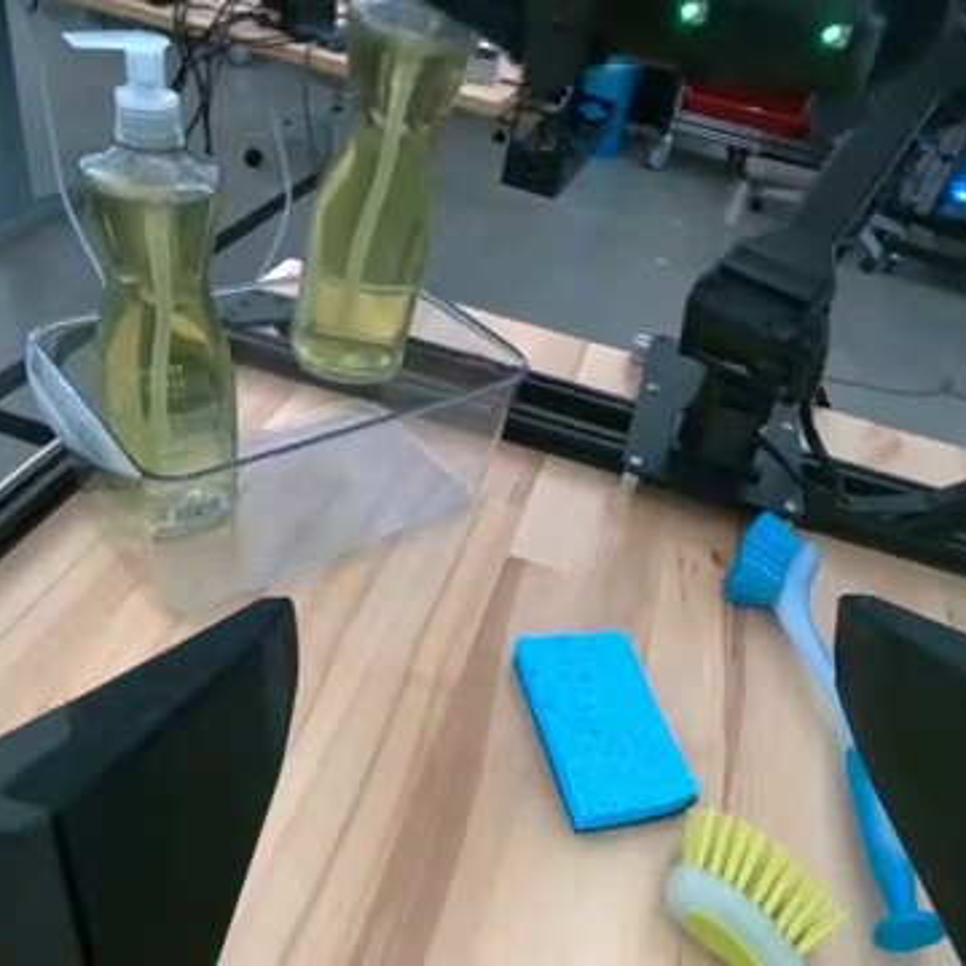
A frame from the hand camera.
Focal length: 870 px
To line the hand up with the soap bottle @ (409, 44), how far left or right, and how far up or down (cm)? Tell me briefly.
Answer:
Roughly 5.1 cm to the left and 11.3 cm up.
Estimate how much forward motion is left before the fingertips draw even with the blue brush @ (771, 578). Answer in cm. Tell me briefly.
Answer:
About 37.3 cm.
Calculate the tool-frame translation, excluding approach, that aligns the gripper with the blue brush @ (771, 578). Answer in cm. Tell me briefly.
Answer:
Shift 15.3 cm to the right and 17.0 cm down.
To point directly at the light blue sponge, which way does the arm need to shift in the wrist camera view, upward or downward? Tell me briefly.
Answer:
The answer is down.
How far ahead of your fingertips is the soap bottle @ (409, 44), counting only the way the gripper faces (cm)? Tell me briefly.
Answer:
Approx. 34.8 cm.
